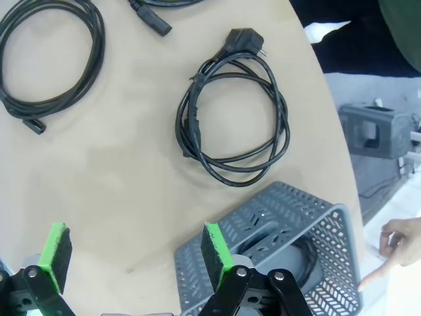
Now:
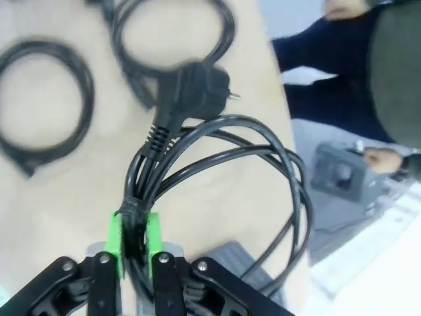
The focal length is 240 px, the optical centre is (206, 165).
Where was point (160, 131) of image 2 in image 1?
moved
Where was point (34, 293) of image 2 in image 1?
on the gripper
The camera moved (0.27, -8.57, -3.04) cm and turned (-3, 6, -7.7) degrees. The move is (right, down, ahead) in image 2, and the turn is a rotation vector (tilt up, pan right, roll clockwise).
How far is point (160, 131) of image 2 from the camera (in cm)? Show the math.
Match in image 1: it moved, so can't triangulate
Depth by eye ≈ 14.0 cm
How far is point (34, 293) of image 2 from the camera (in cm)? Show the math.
Match in image 1: it moves with the camera, so can't triangulate
Depth by eye ≈ 7.0 cm
